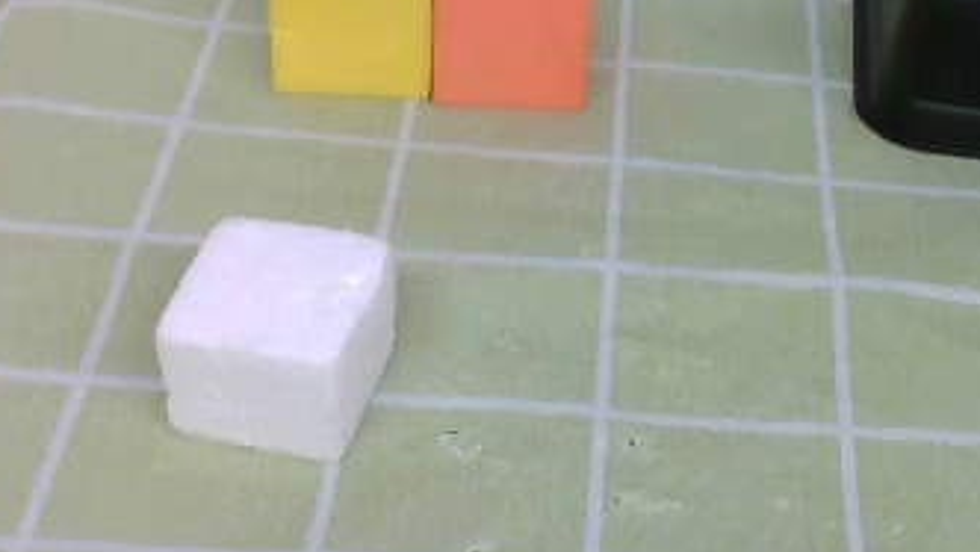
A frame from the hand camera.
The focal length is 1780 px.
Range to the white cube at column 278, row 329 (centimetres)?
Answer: 33.4 centimetres
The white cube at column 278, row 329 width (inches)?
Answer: 1.8 inches
